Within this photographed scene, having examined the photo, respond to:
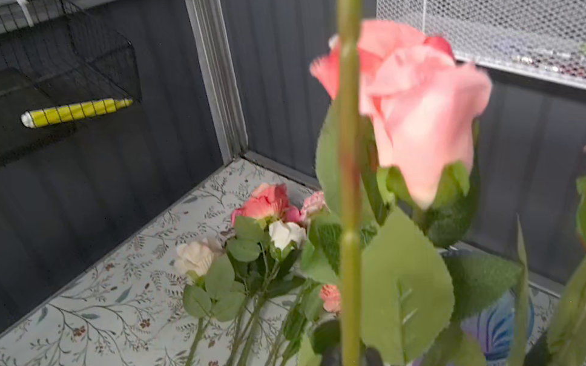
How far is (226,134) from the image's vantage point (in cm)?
92.4

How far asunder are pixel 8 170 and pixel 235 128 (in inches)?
15.83

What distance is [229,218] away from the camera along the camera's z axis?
776 mm

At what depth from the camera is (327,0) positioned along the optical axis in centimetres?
60.2

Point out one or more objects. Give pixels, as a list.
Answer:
- long stem (352, 37)

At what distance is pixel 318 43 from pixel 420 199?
1.805 ft

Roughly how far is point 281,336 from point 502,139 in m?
0.40

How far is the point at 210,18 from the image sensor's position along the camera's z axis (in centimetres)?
77.3

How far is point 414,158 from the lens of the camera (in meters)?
0.15

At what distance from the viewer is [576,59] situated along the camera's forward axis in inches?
13.16

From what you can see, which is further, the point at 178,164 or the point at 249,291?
the point at 178,164

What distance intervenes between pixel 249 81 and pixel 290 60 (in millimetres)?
134

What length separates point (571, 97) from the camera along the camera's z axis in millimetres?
441

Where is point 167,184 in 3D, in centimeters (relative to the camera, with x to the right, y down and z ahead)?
(-24.3, -0.3, 87.0)

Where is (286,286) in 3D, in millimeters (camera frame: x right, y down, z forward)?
(-5, 137, 619)

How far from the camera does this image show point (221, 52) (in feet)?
2.69

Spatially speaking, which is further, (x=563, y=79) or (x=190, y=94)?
(x=190, y=94)

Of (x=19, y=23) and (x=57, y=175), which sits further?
(x=57, y=175)
